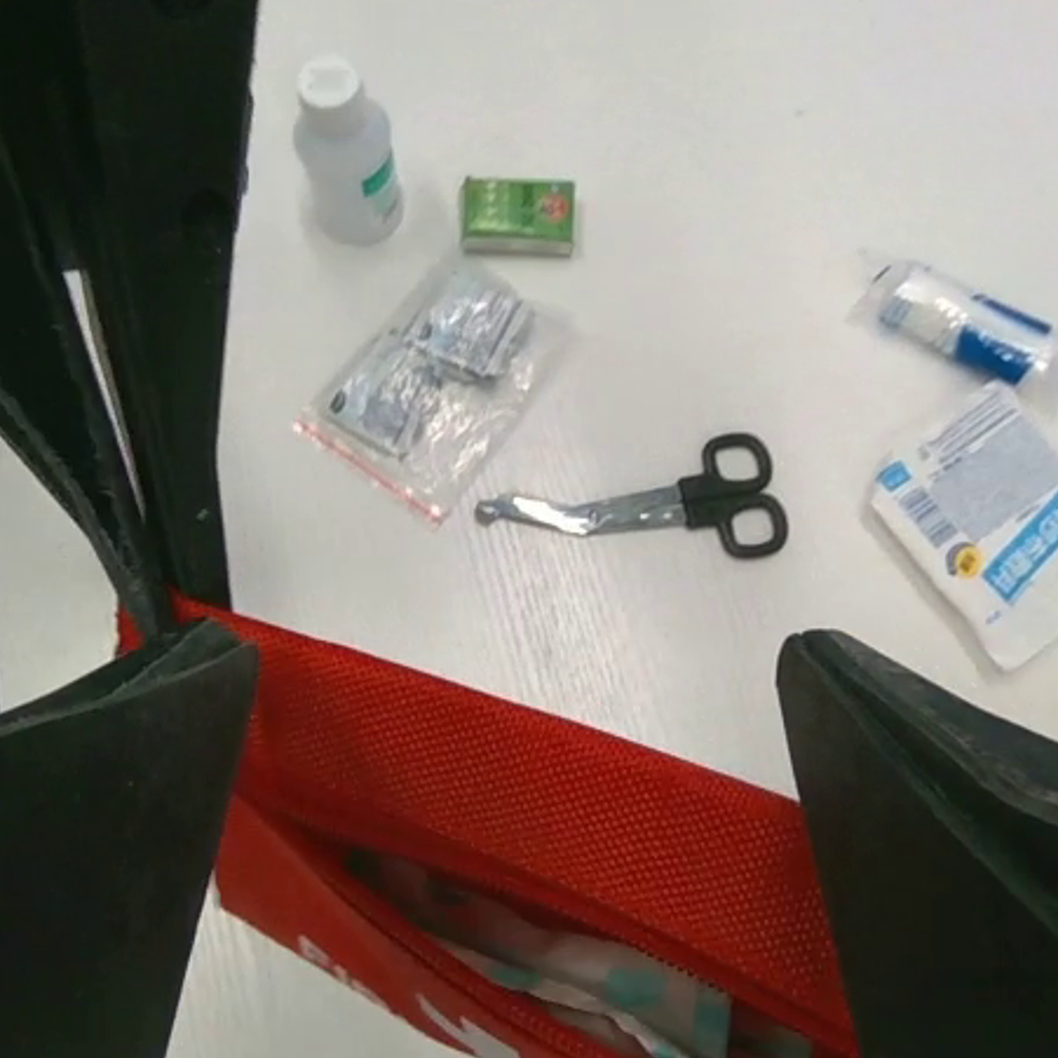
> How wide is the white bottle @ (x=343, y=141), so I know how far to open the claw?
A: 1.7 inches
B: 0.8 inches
A
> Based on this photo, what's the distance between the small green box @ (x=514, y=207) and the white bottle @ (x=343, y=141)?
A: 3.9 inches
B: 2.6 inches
A
